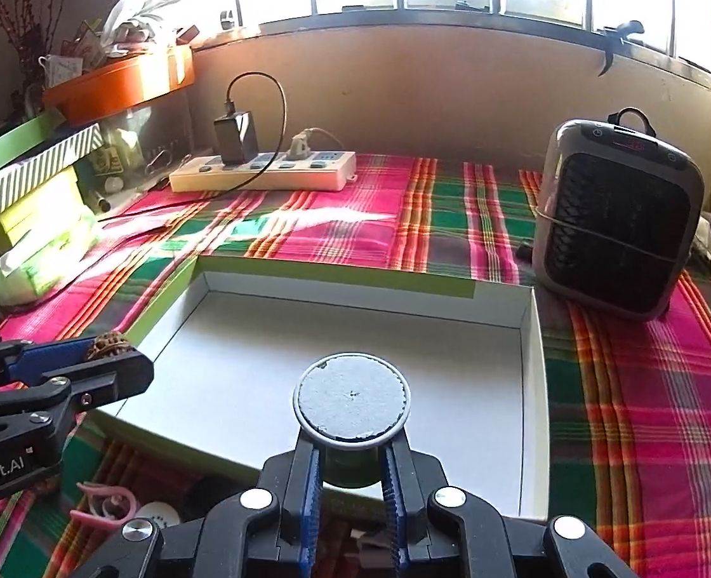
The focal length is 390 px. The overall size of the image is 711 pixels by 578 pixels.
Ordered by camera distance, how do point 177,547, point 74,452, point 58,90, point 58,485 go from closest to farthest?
point 177,547
point 58,485
point 74,452
point 58,90

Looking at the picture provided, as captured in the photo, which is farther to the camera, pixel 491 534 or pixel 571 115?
pixel 571 115

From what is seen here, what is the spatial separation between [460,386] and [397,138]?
0.466 meters

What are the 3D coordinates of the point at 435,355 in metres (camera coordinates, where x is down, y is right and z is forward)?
(0.040, 0.048, 0.232)

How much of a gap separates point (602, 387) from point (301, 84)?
23.10 inches

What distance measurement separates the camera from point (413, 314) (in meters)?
0.260

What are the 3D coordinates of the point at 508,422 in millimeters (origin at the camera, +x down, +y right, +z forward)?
(69, 82, 189)

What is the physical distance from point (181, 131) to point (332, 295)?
0.545m

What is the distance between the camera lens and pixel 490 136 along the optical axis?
528 millimetres

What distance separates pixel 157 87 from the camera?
49.5cm

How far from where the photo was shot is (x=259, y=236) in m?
0.364

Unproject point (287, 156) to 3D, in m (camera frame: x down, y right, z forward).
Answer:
(-0.168, -0.084, 0.470)

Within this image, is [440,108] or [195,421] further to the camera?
[440,108]

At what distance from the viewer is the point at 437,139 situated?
1.828ft

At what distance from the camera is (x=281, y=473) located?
0.085m

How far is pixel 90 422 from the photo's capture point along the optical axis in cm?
20.0

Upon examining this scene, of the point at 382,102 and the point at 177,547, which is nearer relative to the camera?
the point at 177,547

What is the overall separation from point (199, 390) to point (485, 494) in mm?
172

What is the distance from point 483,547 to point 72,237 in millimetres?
469

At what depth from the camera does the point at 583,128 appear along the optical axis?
20.5cm

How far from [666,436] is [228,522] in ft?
0.781

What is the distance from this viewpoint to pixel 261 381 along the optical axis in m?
0.224

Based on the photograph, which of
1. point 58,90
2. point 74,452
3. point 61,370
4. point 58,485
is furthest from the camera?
point 58,90
